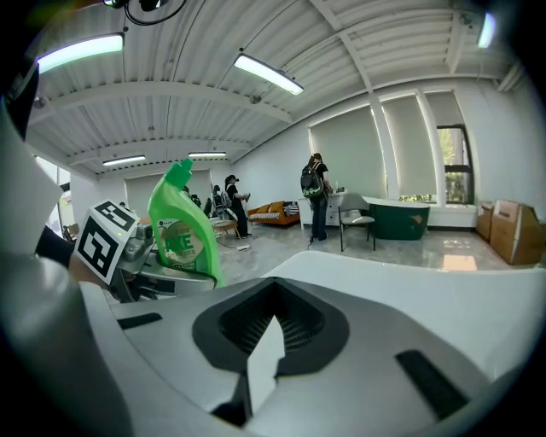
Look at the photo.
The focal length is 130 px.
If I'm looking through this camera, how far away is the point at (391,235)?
roughly 1.56 m
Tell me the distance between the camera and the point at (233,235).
roughly 3.42 m
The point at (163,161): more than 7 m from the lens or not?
no
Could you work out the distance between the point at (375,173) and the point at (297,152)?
roughly 1.95 m
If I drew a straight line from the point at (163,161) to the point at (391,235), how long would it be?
roughly 6.64 m
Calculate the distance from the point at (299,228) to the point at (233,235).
roughly 1.78 m
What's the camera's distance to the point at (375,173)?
roughly 2.08 m
